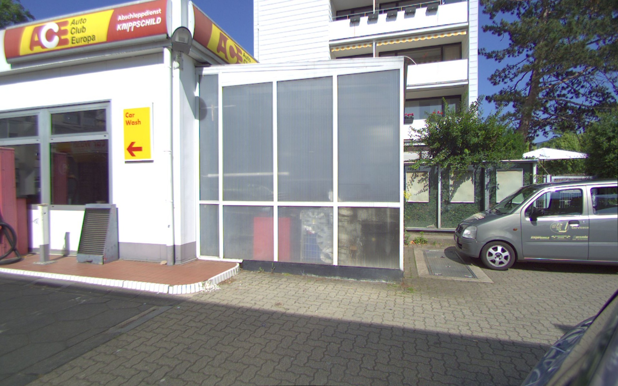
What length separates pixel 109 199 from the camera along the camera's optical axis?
234 inches

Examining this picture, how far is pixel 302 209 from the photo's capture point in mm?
5411

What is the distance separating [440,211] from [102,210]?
824cm

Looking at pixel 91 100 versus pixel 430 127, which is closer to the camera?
pixel 91 100

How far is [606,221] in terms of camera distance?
5.41m

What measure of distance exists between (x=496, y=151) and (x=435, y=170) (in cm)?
157

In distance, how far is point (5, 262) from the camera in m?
5.55

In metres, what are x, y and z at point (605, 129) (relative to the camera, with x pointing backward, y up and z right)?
(-7.67, 1.39, 7.23)

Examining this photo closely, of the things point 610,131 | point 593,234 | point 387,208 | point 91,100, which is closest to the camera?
point 387,208

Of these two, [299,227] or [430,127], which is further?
[430,127]

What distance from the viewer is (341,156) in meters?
5.17

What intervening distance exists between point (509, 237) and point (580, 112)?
56.8 feet

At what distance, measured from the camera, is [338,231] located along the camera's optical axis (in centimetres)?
516

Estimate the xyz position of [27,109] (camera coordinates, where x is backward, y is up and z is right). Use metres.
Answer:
(-6.48, 1.55, -5.62)

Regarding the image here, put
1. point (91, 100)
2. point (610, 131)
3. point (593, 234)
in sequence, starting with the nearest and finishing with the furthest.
point (593, 234)
point (91, 100)
point (610, 131)

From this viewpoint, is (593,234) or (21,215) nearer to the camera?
(593,234)

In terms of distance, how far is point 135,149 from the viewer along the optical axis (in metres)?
5.70

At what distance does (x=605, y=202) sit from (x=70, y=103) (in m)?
10.8

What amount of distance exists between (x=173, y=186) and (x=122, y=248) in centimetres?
156

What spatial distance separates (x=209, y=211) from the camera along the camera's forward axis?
5.82 metres

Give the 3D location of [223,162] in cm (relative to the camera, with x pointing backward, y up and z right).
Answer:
(-575, 47, -146)

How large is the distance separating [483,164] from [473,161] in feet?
1.12

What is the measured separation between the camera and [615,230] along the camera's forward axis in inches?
210
